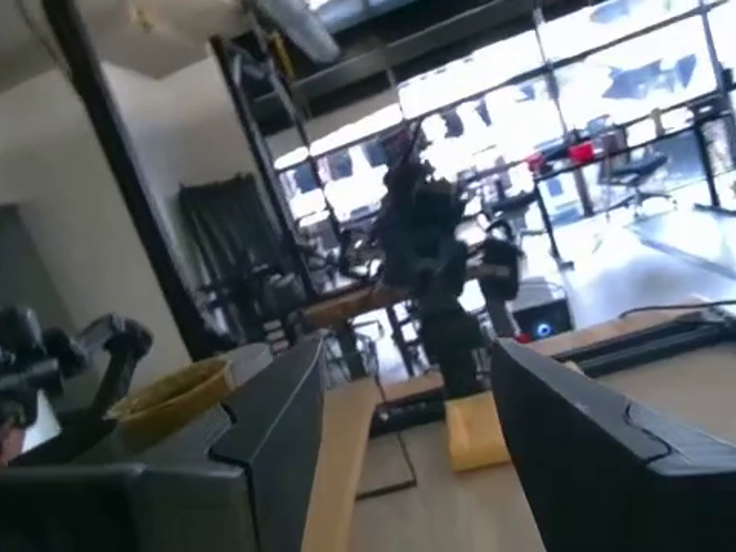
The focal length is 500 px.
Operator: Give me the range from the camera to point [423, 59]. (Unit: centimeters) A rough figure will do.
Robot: I'd estimate 434 centimeters.
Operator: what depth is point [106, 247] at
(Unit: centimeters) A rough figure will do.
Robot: 344 centimeters from the camera.
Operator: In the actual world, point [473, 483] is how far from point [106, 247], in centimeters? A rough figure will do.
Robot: approx 348 centimeters
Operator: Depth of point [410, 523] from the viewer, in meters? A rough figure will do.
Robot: It's about 0.53 meters away.
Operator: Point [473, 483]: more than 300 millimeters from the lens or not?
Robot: Yes
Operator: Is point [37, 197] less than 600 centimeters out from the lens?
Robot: Yes
